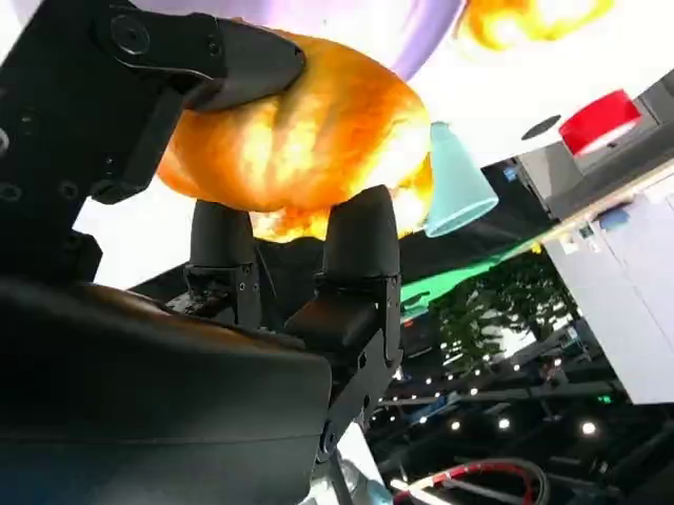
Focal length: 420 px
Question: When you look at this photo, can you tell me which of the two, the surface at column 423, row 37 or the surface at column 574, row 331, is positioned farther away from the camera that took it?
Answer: the surface at column 574, row 331

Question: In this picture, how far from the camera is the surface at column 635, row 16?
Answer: 14.9 inches

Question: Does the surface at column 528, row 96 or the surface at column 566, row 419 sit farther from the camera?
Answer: the surface at column 566, row 419

